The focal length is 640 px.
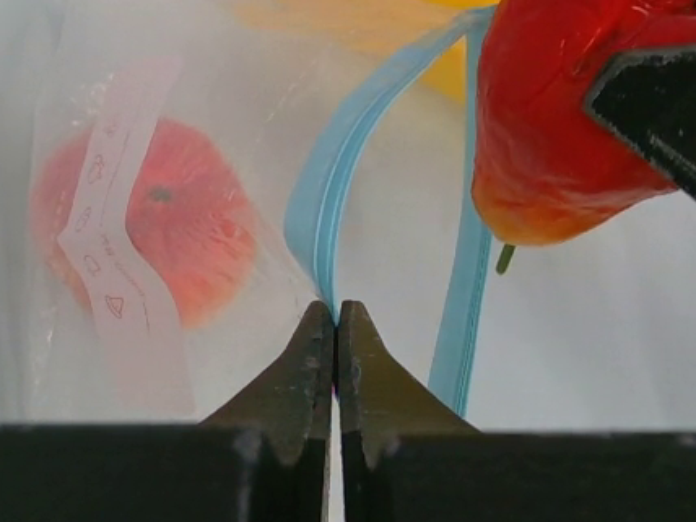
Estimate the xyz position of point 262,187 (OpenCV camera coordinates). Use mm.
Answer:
(-42, -37, 310)

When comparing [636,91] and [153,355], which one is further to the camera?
[153,355]

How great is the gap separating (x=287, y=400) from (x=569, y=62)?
84 mm

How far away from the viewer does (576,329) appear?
1.279 ft

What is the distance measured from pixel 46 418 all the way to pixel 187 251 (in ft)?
0.294

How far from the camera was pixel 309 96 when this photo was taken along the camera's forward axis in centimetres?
32.8

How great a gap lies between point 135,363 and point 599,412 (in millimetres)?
273

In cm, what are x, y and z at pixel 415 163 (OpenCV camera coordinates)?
(3.7, -5.6, 35.6)

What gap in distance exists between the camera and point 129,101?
287mm

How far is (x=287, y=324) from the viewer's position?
307 millimetres

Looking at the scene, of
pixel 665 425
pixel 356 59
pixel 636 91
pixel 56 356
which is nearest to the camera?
pixel 636 91

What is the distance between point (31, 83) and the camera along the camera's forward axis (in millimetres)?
275

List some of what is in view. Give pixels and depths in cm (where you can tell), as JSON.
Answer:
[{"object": "zipper", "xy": [322, 197]}, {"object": "zip-top bag", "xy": [127, 43], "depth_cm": 29.5}]

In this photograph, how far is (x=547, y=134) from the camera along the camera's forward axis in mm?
127

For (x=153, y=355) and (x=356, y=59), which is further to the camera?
(x=356, y=59)

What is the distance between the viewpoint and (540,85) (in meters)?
0.125

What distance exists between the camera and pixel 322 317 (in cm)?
13.1

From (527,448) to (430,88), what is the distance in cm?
35.2
